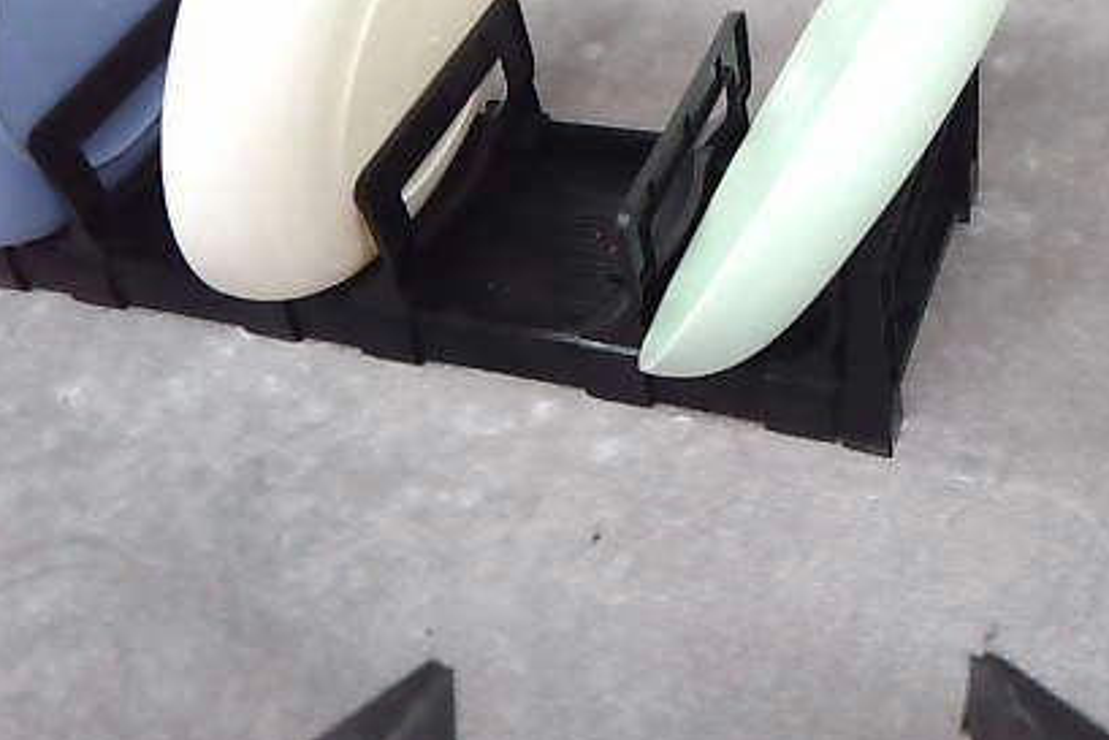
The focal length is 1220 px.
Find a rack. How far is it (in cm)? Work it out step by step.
Pixel: (530, 272)
Edges: (414, 362), (479, 21)
Size in the image = √((479 − 414)² + (362 − 21)²) = 347 px
Real size ≈ 11.6 cm
Depth = focal length × real size ÷ size in the image = 1220 × 11.6 ÷ 347 = 40.8 cm
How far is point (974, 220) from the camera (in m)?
0.424
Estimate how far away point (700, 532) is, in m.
0.359
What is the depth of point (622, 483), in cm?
37.6
